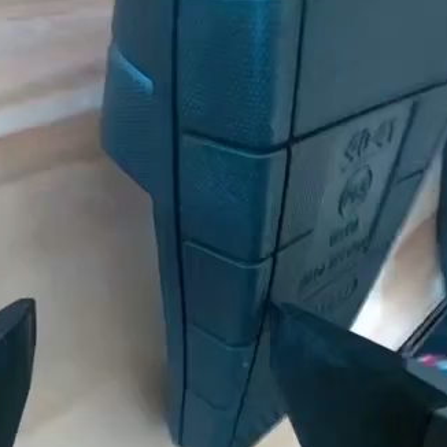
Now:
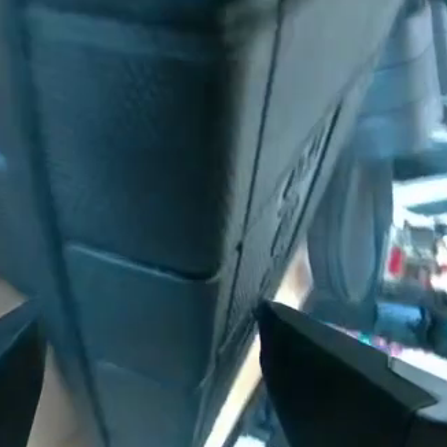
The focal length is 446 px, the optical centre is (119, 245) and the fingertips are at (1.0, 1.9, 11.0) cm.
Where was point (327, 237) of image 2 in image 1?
out of view
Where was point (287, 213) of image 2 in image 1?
[354, 179]
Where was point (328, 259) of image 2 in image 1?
out of view
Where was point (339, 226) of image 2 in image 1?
out of view
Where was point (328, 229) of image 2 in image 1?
out of view
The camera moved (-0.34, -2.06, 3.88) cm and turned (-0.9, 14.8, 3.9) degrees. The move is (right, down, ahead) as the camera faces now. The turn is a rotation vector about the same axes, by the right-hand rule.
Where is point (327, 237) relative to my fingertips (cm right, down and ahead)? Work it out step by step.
Same point in image 1: out of view, so can't triangulate
Depth by eye ≈ 32.6 cm
Right of the camera = (x - centre x) * depth / focal length = (327 - 119) * 32.6 / 446 = 15.2 cm
Down from the camera = (y - centre y) * depth / focal length = (237 - 245) * 32.6 / 446 = -0.6 cm
From the fingertips = (right, down, depth) - fingertips = (15.2, -0.6, 32.6) - (1.0, 1.9, 11.0) = (14.2, -2.5, 21.6) cm
Would closing now pinch that exact spot? no
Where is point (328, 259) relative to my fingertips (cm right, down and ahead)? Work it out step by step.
Same point in image 1: out of view, so can't triangulate
Depth by eye ≈ 33.4 cm
Right of the camera = (x - centre x) * depth / focal length = (328 - 119) * 33.4 / 446 = 15.7 cm
Down from the camera = (y - centre y) * depth / focal length = (259 - 245) * 33.4 / 446 = 1.0 cm
From the fingertips = (right, down, depth) - fingertips = (15.7, 1.0, 33.4) - (1.0, 1.9, 11.0) = (14.7, -0.9, 22.4) cm
Would closing now pinch that exact spot? no
